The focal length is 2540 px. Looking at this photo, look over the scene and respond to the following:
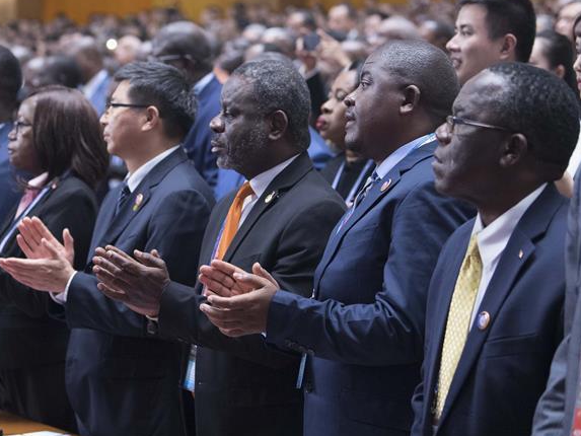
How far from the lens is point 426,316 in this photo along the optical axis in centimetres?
525

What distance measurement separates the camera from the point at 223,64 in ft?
40.0

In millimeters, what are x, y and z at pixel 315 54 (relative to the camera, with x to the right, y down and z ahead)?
(126, -813, 12608)

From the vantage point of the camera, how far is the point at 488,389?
15.5 feet

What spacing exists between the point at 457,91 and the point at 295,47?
8635 mm

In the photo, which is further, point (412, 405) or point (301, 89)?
point (301, 89)

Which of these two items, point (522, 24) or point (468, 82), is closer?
point (468, 82)

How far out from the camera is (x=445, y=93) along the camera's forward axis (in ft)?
20.0

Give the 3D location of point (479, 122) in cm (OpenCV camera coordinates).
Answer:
(37, -19, 503)

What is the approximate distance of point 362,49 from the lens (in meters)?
12.3

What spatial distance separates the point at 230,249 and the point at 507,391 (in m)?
1.91

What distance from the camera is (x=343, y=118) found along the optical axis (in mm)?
8620

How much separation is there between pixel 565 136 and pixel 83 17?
36042 millimetres

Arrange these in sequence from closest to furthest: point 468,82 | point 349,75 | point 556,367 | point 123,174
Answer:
point 556,367, point 468,82, point 349,75, point 123,174

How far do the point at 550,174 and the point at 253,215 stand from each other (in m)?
1.61

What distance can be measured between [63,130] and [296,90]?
1706 millimetres

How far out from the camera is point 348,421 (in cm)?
568

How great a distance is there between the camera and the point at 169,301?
6193mm

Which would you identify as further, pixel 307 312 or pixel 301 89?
pixel 301 89

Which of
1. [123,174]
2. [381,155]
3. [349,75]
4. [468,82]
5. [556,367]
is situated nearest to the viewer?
[556,367]

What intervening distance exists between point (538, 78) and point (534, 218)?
0.32m

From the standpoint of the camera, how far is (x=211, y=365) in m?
6.54

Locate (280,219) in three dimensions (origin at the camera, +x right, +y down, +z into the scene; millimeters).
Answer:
(-26, 4, 6411)
